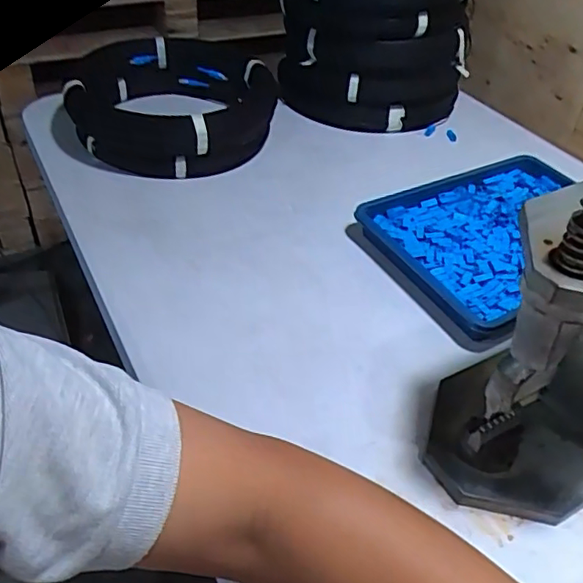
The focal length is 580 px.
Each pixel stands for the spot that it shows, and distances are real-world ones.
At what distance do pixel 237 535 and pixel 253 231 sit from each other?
45.5cm

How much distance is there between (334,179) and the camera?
32.87 inches

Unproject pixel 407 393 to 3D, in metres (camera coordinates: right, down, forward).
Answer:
(0.111, 0.099, 0.561)

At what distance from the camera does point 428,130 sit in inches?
37.19

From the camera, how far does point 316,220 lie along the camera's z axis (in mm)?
753

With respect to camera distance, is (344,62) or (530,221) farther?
(344,62)

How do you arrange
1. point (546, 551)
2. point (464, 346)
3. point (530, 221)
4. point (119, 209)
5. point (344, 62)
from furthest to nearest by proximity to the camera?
point (344, 62)
point (119, 209)
point (464, 346)
point (546, 551)
point (530, 221)

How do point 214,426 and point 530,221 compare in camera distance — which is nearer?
point 214,426

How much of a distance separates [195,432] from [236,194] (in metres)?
0.49

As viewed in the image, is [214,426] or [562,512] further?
[562,512]

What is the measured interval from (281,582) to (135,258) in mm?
449

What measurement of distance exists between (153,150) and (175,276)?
20.8cm

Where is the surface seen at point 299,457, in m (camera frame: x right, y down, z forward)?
(0.005, 0.098, 0.346)

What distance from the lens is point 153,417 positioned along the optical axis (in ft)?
0.98

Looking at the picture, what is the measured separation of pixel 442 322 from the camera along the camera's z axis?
0.63 m

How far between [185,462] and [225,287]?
1.167 feet

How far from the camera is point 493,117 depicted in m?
0.97

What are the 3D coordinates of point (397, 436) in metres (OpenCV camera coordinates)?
(0.096, 0.131, 0.526)

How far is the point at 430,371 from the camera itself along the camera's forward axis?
0.58 metres

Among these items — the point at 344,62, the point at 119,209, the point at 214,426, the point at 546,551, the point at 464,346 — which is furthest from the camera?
the point at 344,62

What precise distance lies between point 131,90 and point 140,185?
22.8 cm

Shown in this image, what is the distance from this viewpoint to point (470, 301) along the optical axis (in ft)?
2.11

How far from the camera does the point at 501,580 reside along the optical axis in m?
0.32
